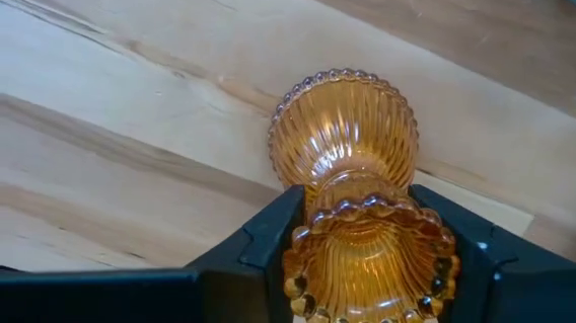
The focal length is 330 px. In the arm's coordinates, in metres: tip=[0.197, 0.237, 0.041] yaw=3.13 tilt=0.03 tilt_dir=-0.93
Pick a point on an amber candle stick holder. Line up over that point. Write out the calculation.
Amber candle stick holder: pixel (345, 136)
Going straight down, the gripper lands at: (361, 197)
Gap right in the picture: about -0.005 m
Gap up in the picture: about 0.015 m
Picture right, in the arm's axes = (cos(yaw), sin(yaw)) = (cos(3.13), sin(3.13)) = (-1.000, 0.012)
Picture up, in the arm's axes = (-sin(yaw), cos(yaw)) = (-0.012, -1.000)
Move = gap right * picture right + gap up * picture up = -0.005 * (-1.000, 0.012) + 0.015 * (-0.012, -1.000) = (0.005, -0.015) m
Target = tip + move = (0.197, 0.237) + (0.005, -0.015) = (0.202, 0.222) m
Length of the move = sqrt(0.005^2 + (-0.015)^2) = 0.016 m
Lined up to begin with (within 0.02 m)? 0.016 < 0.02, so yes
